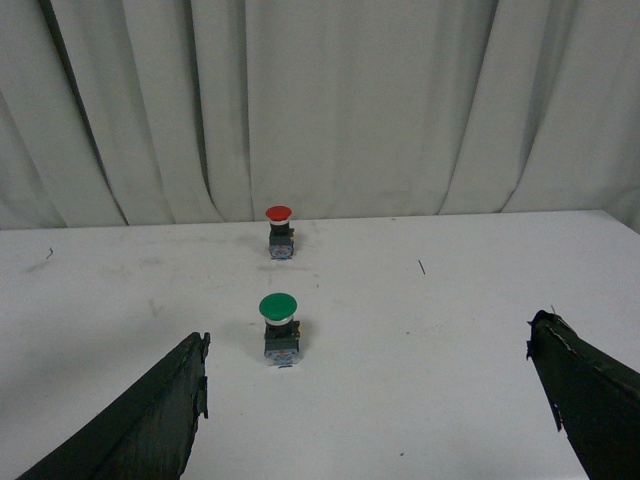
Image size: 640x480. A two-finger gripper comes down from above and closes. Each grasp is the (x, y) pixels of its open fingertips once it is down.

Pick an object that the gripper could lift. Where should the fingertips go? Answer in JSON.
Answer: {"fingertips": [[251, 326], [308, 325]]}

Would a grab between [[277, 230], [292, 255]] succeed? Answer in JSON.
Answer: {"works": false, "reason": "finger_hits_object"}

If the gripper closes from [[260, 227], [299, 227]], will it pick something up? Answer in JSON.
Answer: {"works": true}

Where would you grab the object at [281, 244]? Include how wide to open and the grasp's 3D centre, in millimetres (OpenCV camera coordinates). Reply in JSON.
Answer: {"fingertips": [[255, 229], [304, 231]], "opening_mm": 74, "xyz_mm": [-61, -22, 596]}

